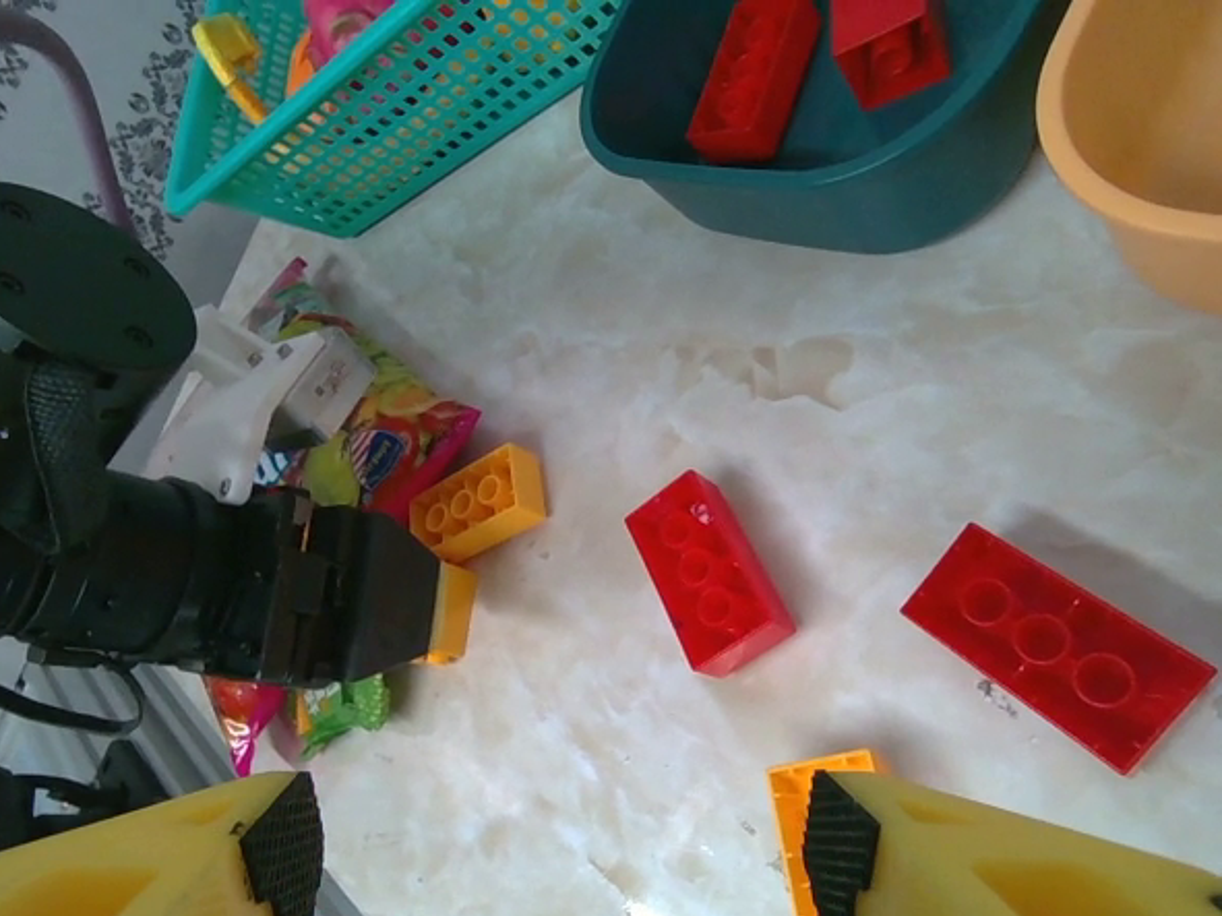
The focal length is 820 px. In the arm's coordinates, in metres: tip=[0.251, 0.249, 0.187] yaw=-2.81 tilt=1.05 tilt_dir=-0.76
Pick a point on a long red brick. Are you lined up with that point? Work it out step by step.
Long red brick: pixel (1057, 646)
Where the gripper would land, going straight down: (972, 845)
Gap right in the picture ≈ 0.033 m
Gap up in the picture ≈ 0.045 m
Picture right, in the arm's axes = (cos(yaw), sin(yaw)) = (cos(-2.81), sin(-2.81)) = (-0.946, -0.326)
Picture up, in the arm's axes = (-sin(yaw), cos(yaw)) = (0.326, -0.946)
Move = gap right * picture right + gap up * picture up = 0.033 * (-0.946, -0.326) + 0.045 * (0.326, -0.946) = (-0.017, -0.053) m
New position = tip + move = (0.251, 0.249) + (-0.017, -0.053) = (0.234, 0.196) m
Length of the move = sqrt((-0.017)^2 + (-0.053)^2) = 0.056 m
Lined up (within 0.02 m)? 0.056 >= 0.02, so no
